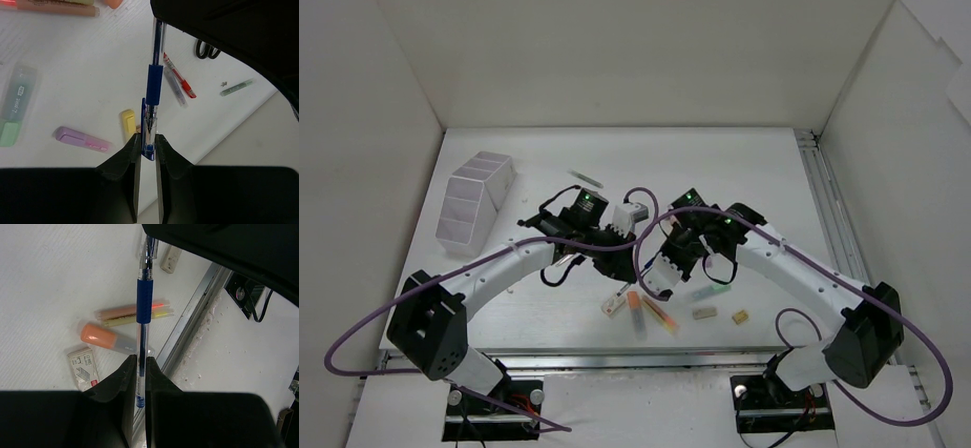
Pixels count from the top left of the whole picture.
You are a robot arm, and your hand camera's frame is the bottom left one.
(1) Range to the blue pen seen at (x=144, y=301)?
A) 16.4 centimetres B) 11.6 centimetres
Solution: B) 11.6 centimetres
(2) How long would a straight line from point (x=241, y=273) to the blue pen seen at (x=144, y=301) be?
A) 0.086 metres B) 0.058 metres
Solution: B) 0.058 metres
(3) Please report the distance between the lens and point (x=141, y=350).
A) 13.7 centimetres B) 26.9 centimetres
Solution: A) 13.7 centimetres
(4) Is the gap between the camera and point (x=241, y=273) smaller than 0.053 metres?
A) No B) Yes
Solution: A) No
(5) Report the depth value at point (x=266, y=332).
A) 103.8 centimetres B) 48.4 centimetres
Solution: B) 48.4 centimetres
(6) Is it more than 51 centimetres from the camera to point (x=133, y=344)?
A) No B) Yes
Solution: A) No
